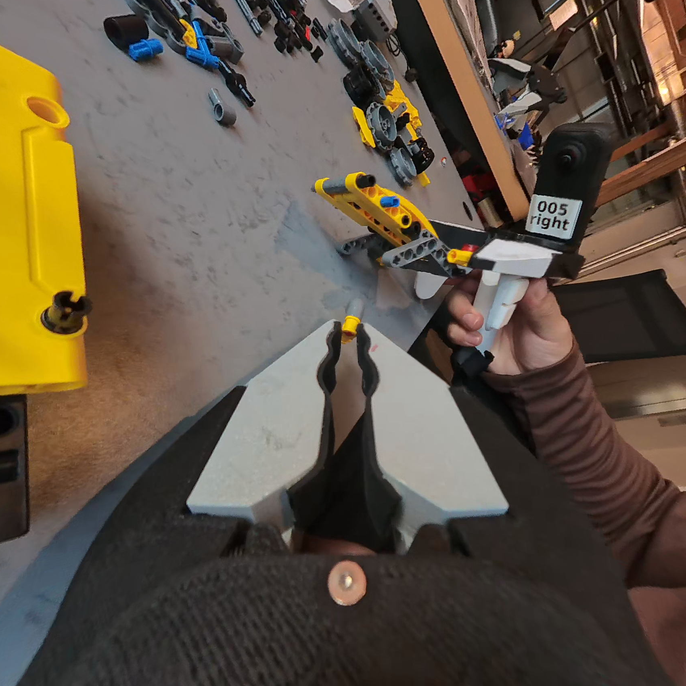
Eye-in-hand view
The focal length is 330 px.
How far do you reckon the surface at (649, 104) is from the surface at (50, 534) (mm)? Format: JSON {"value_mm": 7623}
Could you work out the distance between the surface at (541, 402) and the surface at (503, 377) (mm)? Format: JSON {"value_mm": 48}
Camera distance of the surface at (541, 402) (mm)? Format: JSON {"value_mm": 304}
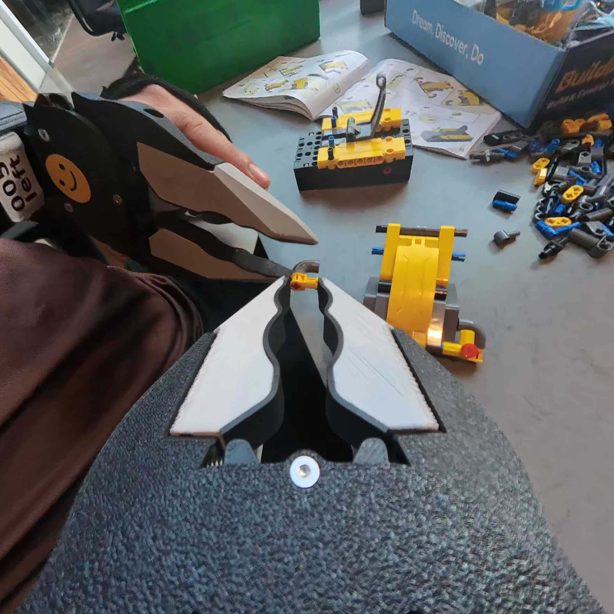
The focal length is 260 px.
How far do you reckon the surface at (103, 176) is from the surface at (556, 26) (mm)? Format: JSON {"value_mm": 448}
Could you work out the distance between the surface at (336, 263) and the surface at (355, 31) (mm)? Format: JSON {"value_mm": 465}
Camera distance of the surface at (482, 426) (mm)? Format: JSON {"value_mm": 65}
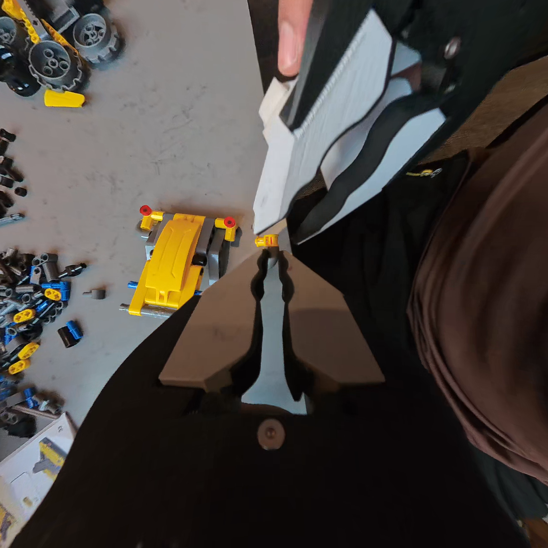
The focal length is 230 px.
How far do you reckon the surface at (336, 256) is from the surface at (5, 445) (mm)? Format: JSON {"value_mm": 337}
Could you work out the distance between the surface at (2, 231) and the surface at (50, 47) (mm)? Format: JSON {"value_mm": 162}
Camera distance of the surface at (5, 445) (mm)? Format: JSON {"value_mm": 189}
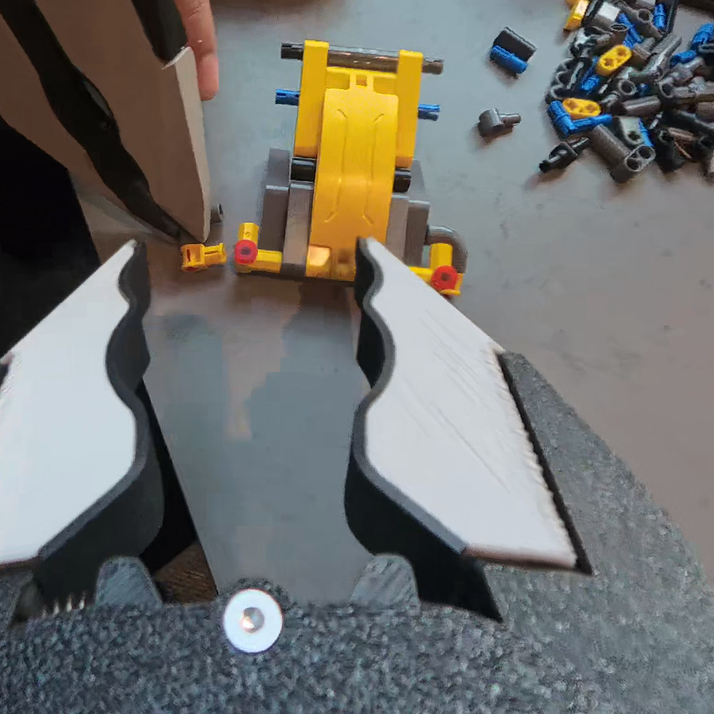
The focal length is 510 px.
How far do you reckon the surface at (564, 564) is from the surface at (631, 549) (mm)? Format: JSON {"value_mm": 9}
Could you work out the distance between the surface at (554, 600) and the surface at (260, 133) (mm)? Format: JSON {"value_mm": 177}
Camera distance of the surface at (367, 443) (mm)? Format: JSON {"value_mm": 80}
